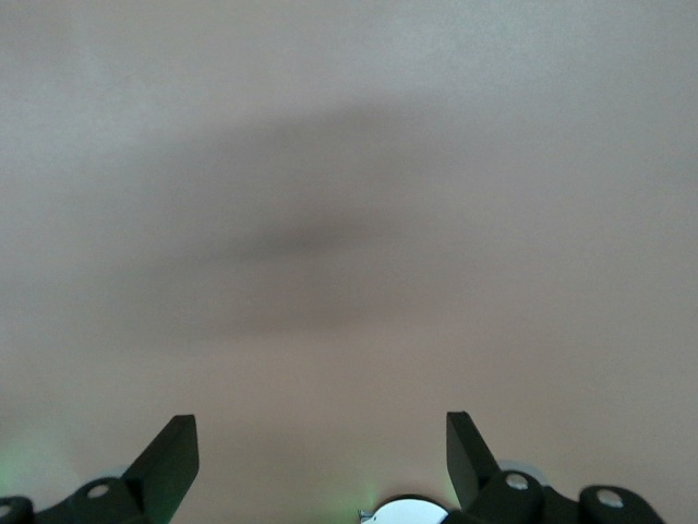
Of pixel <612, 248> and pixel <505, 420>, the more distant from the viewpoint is pixel <505, 420>.
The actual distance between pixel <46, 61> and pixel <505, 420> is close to 0.77 m.
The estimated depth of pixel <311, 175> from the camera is 0.52 m.
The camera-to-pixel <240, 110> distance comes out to 0.50 m.
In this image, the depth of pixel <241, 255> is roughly 0.57 m.
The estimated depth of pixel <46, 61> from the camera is 0.50 m.
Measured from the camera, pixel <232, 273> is 0.59 m away.
